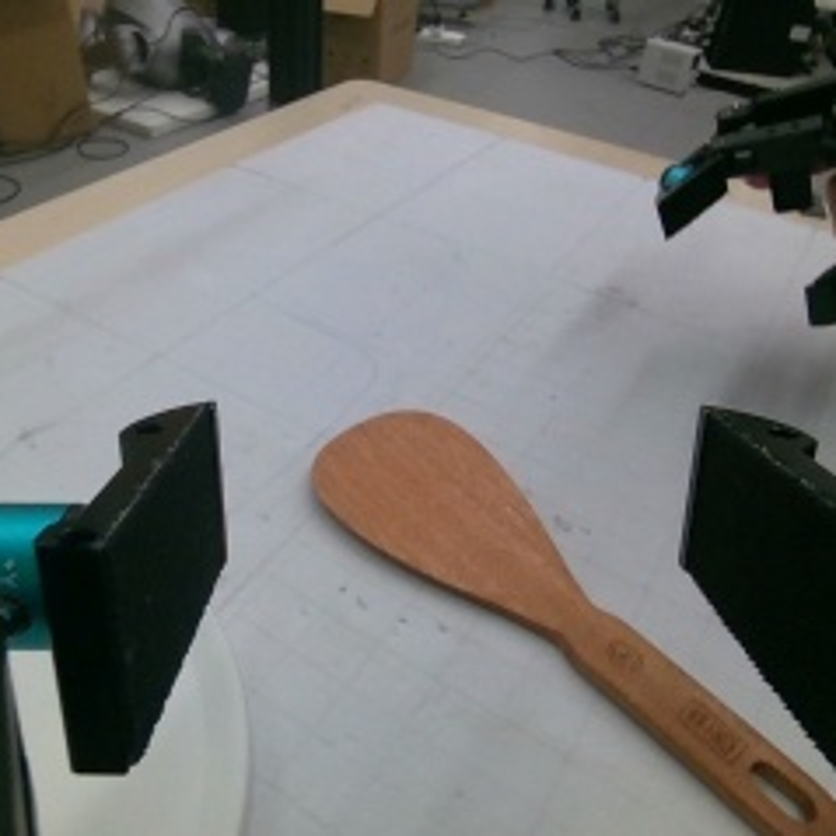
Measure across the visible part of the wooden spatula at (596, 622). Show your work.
Actual size ≈ 21.3 cm
Opposite edges: (343, 432), (830, 798)
Size in pixels = √((830 − 343)² + (798 − 432)²) = 609 px
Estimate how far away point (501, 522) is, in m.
0.30
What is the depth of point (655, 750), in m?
0.24
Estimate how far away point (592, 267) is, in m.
0.48
